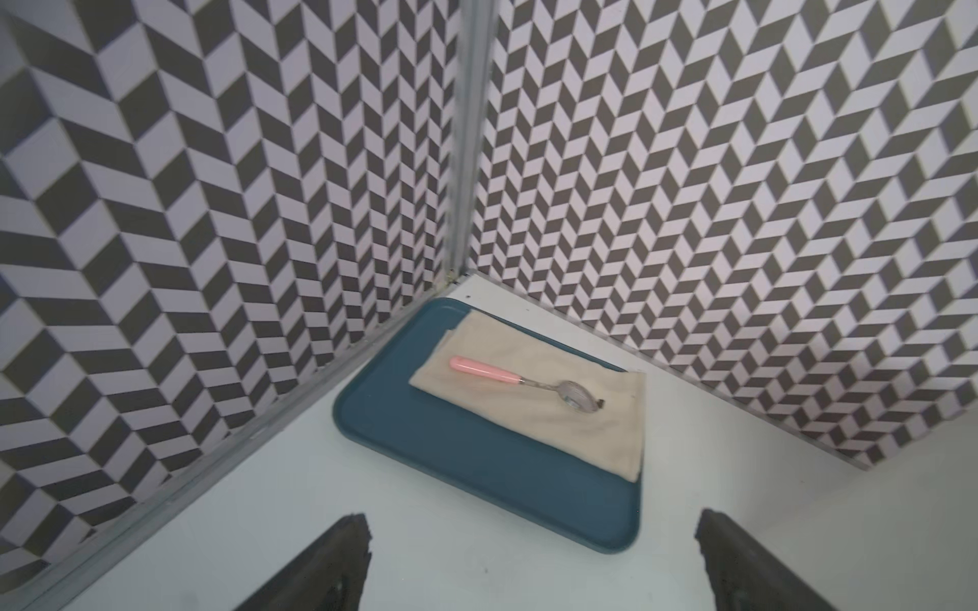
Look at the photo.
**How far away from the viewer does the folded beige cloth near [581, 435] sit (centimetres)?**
37.9 cm

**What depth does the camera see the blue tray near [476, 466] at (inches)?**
13.3 in

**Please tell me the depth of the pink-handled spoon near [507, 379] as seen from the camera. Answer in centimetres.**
42.0 cm

